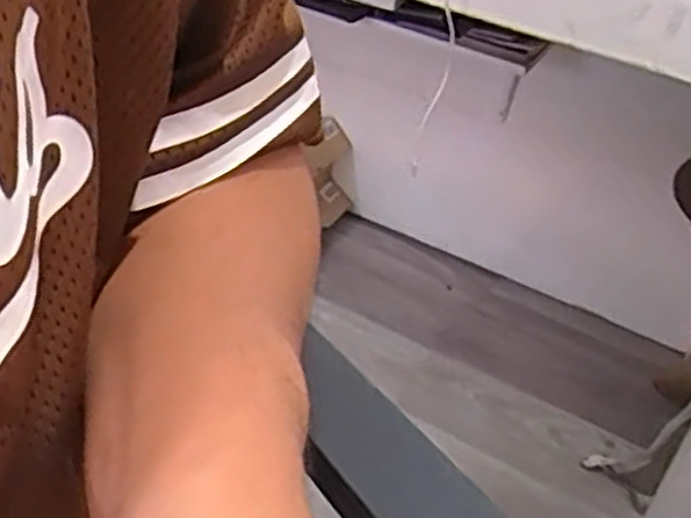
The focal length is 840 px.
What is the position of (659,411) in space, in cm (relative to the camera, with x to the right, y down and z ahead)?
(49.4, 23.9, 137.0)

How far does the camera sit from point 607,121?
1380 mm

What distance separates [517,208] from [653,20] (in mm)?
807

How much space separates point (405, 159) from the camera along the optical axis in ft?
3.43

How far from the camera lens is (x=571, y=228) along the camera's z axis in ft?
5.09

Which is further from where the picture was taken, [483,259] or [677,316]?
[483,259]

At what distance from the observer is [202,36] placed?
24.6cm

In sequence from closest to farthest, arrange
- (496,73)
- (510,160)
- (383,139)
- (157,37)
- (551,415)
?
(157,37) < (383,139) < (496,73) < (551,415) < (510,160)

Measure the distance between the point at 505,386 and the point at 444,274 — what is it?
0.25 meters

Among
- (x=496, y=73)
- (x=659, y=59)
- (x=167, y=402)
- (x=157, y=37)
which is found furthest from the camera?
(x=496, y=73)

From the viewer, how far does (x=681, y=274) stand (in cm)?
139.3

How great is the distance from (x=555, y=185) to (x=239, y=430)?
1427mm

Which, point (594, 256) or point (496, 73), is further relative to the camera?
point (594, 256)

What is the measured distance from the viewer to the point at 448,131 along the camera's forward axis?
4.444ft

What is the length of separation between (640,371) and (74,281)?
1.39 metres

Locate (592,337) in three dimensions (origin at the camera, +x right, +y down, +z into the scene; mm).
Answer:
(446, 139, 1553)

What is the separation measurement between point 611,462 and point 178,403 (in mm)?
1234

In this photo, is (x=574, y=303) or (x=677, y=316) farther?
(x=574, y=303)

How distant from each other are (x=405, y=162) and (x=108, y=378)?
844mm

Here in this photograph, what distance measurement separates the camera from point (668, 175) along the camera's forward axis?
134.3 centimetres

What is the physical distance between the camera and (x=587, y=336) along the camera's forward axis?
5.105ft

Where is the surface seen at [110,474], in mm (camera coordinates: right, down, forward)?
(-53, 48, 192)

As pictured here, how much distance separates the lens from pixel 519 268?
162.9 centimetres
